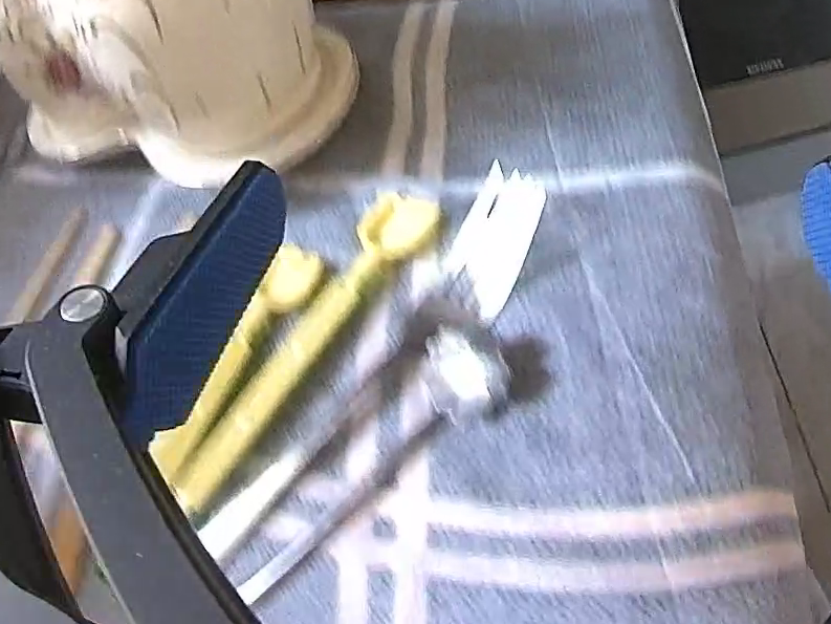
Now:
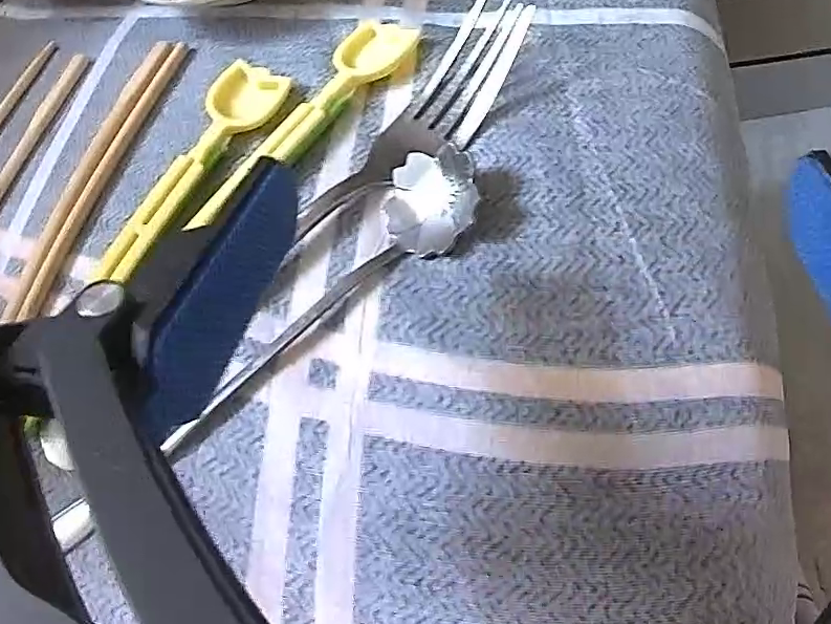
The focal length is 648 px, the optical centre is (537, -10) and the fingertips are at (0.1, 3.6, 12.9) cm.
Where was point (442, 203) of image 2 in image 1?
[475, 374]
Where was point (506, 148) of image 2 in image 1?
[529, 317]
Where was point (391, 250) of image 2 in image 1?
[433, 418]
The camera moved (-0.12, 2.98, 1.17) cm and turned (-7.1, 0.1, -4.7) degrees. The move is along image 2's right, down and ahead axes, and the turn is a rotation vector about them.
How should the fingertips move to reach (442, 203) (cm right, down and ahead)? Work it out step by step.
In image 1: (475, 374)
Lens distortion: too large to triangulate
Depth ≈ 14.6 cm
Right of the camera ≈ -2.2 cm
Down from the camera ≈ 5.0 cm
From the fingertips = (right, down, depth) - fingertips = (-2.2, 5.0, 14.6) - (0.1, 3.6, 12.9) = (-2.3, 1.4, 1.7) cm
Between the fingers? maybe
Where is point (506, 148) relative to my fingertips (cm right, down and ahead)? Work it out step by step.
In image 1: (529, 317)
Lens distortion: too large to triangulate
Depth ≈ 16.7 cm
Right of the camera = (x - centre x) × depth / focal length = (506 - 537) × 16.7 / 648 = -0.8 cm
Down from the camera = (y - centre y) × depth / focal length = (148 - (-10)) × 16.7 / 648 = 4.1 cm
From the fingertips = (right, down, depth) - fingertips = (-0.8, 4.1, 16.7) - (0.1, 3.6, 12.9) = (-0.9, 0.5, 3.8) cm
Between the fingers? no
